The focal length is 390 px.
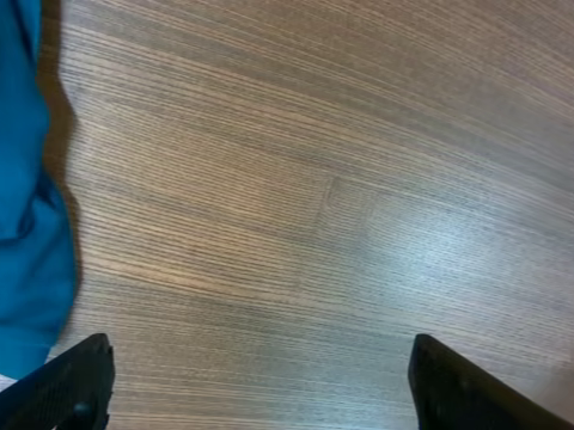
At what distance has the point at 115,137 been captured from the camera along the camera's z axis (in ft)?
0.716

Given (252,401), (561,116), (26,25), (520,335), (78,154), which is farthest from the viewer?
(520,335)

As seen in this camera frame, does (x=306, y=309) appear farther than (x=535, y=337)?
No

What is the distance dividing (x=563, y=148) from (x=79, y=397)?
1.266ft

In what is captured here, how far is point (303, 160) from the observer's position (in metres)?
0.259

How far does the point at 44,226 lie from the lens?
19.3cm

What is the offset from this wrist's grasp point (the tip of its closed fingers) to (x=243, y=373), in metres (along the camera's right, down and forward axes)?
(-0.024, 0.077, 0.174)

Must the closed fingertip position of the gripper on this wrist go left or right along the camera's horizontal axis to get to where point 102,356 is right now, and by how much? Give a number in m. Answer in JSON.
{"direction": "left", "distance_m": 0.036}

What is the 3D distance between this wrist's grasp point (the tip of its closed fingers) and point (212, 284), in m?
0.162

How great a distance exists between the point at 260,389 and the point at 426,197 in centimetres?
18.6

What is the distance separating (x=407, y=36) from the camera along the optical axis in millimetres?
270

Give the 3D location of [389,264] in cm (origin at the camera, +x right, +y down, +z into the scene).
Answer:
(7.6, 3.7, 29.4)

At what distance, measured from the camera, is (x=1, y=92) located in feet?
0.546

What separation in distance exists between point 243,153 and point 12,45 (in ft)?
0.425

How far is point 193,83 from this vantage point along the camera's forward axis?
0.228m

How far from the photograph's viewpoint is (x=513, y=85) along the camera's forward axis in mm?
306

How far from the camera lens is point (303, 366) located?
11.15 inches

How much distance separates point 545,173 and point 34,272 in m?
0.377

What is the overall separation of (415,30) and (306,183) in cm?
13.1

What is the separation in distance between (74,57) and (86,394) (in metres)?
0.192

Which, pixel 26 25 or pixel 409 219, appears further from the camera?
pixel 409 219

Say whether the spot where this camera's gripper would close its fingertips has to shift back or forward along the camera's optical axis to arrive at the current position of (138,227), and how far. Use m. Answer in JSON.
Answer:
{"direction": "forward", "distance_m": 0.135}

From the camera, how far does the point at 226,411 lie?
0.881 feet

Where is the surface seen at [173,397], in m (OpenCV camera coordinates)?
(-0.076, 0.122, 0.254)

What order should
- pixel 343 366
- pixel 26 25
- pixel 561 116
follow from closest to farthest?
pixel 26 25 < pixel 343 366 < pixel 561 116

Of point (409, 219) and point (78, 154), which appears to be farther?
point (409, 219)

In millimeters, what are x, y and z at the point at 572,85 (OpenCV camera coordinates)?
(231, -105, 325)
